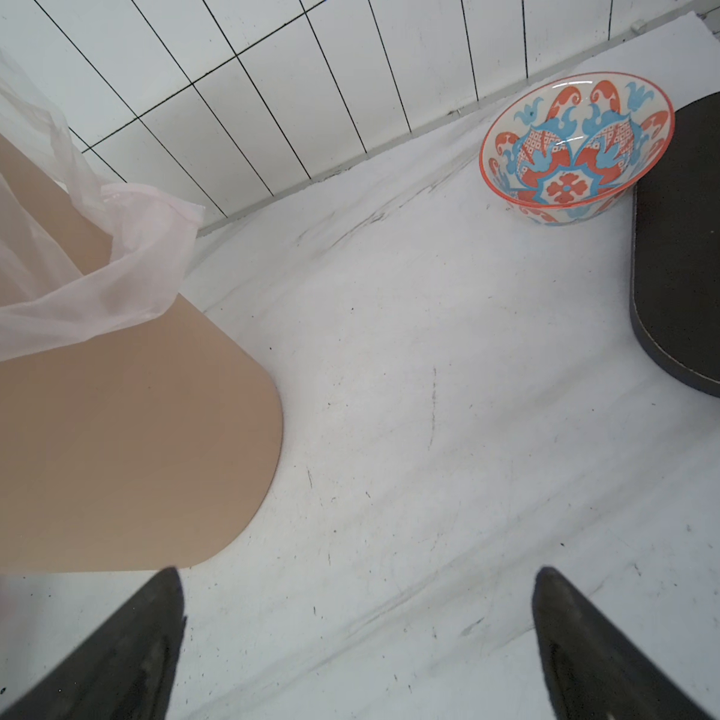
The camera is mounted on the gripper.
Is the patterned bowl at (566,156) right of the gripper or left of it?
right
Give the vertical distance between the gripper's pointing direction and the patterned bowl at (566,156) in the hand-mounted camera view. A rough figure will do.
up: 3 in
